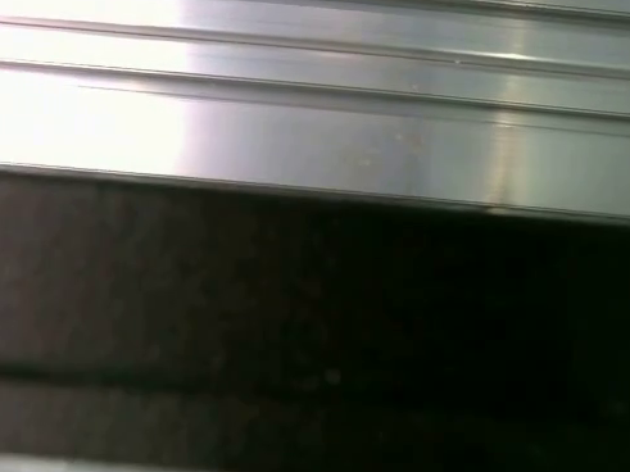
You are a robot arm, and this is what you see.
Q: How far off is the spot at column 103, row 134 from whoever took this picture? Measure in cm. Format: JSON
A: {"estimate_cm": 19.7}
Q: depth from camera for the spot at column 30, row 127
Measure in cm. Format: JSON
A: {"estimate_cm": 19.7}
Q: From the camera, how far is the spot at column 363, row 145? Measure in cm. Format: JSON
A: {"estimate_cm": 19.7}
